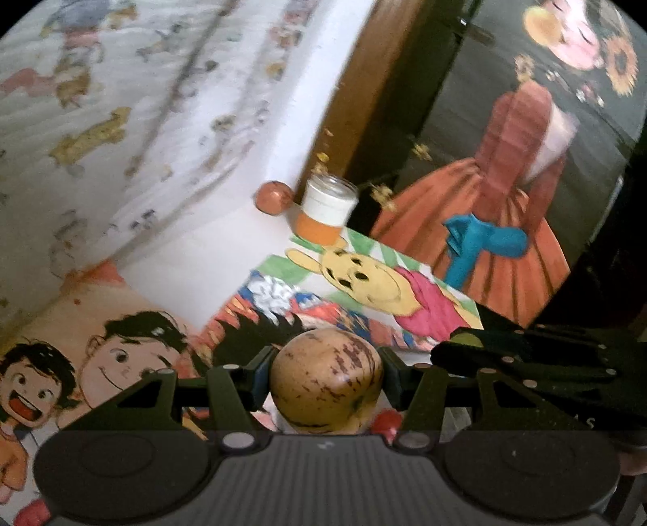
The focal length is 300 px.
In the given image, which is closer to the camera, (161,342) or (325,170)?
(161,342)

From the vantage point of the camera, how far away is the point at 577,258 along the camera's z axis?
2.168 feet

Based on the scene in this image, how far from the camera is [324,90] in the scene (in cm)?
47.7

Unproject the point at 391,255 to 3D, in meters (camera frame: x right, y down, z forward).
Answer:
(0.125, -0.047, 0.560)

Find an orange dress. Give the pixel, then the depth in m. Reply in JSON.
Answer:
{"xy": [505, 202], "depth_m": 0.667}

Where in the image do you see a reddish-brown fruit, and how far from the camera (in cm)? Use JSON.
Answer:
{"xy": [273, 197], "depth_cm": 50.7}

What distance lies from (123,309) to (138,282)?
1.69 inches

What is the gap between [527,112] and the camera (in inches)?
21.27

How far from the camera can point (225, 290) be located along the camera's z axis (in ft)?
1.075

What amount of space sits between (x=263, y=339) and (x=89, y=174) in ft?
0.728

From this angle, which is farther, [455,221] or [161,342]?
[455,221]

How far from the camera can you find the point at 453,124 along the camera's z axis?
2.025 feet

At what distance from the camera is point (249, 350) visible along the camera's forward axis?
27.4 centimetres

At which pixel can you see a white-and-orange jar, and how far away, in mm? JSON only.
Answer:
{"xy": [326, 211], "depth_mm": 465}

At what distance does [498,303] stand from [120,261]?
2.999 ft

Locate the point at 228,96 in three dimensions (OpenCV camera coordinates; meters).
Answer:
(-0.108, -0.204, 0.275)

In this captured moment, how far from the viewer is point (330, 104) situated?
0.482 meters

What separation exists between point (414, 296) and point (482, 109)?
0.516m

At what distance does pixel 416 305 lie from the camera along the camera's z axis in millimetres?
457

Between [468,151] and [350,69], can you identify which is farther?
[468,151]
